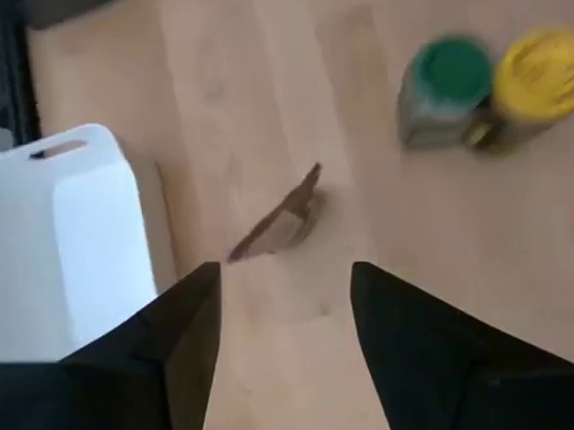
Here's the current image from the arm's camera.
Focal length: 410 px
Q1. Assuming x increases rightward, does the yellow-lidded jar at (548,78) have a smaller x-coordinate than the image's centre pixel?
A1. No

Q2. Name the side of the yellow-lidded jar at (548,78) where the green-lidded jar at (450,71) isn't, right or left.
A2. Right

